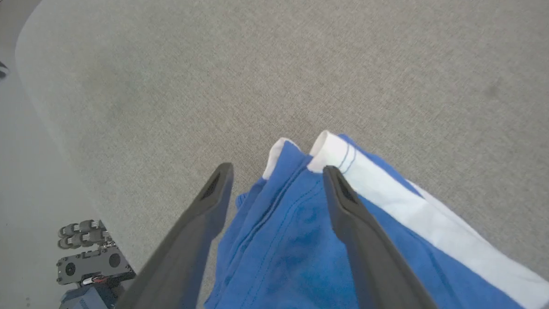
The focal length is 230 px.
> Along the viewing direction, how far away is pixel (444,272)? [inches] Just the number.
5.4
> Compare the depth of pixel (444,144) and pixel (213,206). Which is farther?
pixel (444,144)
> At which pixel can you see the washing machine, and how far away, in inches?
Washing machine not found
